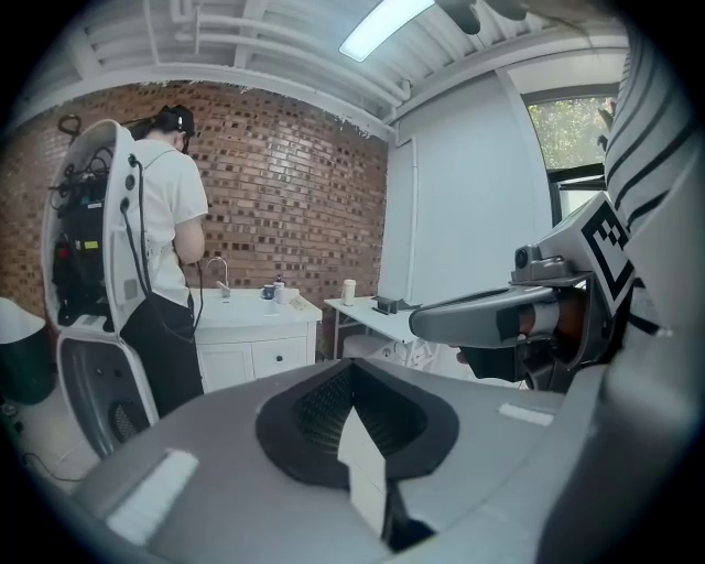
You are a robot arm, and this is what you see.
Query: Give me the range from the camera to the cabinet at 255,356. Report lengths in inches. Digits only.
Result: 28.9
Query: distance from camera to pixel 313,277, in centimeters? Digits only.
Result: 137.0
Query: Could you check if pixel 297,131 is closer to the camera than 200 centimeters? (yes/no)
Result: Yes
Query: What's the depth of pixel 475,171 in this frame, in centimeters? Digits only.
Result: 93.0
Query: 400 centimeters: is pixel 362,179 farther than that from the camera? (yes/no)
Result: No
